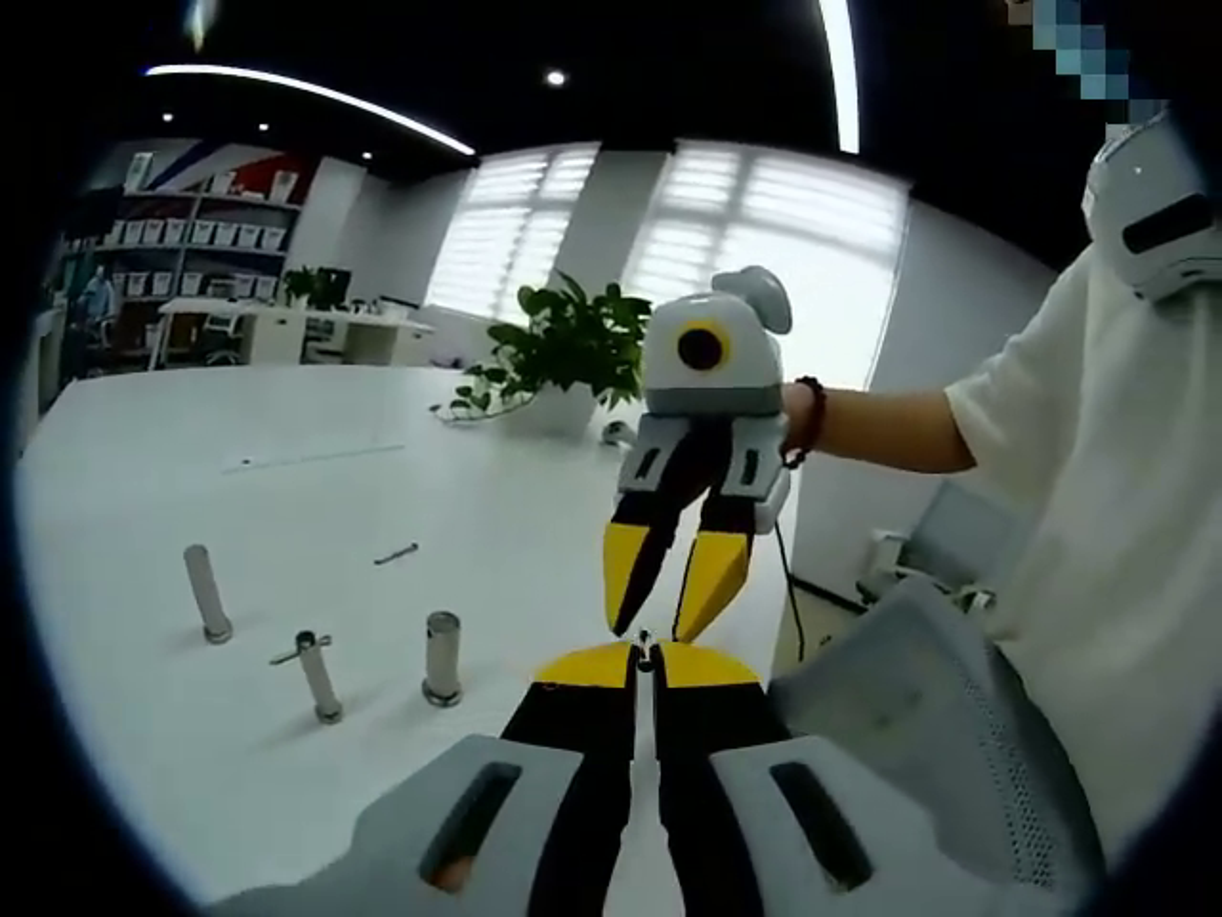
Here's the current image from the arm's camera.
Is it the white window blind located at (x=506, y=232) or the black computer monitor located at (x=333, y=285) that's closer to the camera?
The black computer monitor is closer to the camera.
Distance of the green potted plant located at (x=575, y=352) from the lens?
817 mm.
